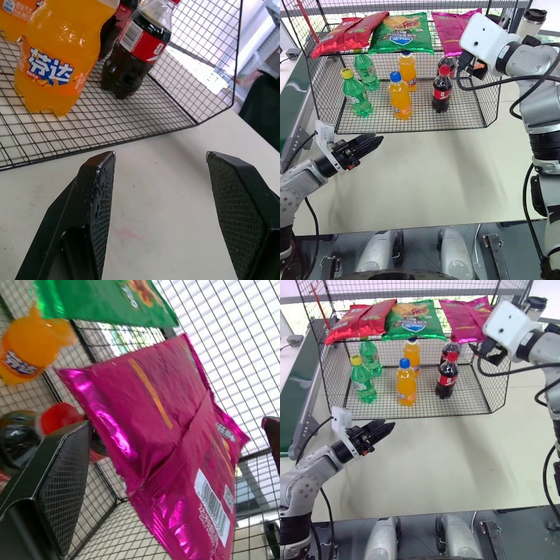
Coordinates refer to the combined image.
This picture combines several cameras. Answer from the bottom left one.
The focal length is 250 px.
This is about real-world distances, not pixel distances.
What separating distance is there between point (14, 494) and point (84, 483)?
3.5 centimetres

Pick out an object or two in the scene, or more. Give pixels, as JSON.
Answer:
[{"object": "black wire-grid rack shelf", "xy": [251, 343]}]

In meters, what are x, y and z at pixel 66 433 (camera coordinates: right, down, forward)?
(-0.024, 0.004, 0.082)

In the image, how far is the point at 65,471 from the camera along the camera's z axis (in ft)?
0.247

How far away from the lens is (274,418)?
10.0cm

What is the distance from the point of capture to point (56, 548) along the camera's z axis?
6.9 centimetres

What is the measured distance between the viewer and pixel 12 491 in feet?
0.201

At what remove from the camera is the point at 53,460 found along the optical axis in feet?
0.228

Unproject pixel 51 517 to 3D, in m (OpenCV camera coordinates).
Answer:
(-0.024, 0.026, 0.066)

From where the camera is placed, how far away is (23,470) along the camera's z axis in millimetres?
68

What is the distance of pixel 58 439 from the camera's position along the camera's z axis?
0.077 meters

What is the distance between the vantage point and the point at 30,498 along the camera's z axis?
0.194 ft
